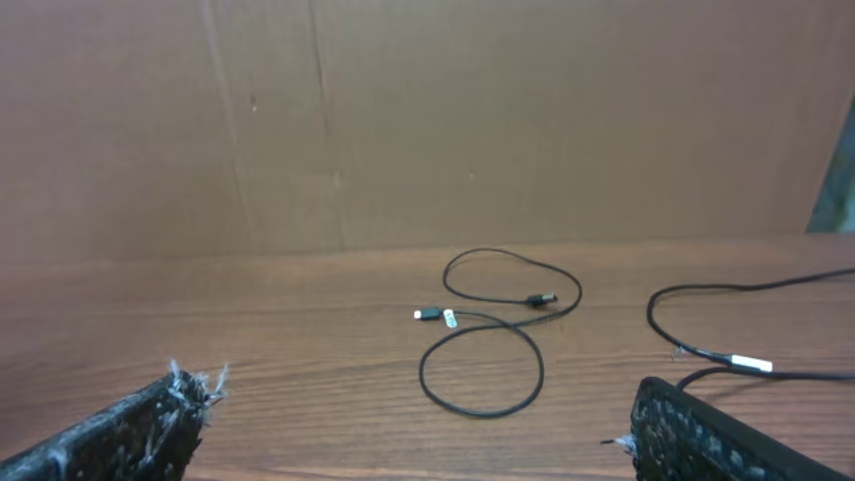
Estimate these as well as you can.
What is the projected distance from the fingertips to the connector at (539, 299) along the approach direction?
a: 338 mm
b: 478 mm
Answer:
a
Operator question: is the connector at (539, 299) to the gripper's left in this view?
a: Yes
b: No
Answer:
b
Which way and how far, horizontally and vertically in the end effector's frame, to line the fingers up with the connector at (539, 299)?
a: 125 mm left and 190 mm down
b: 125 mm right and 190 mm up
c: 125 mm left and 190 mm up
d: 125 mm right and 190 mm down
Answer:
d
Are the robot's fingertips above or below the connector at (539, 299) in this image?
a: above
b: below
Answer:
b
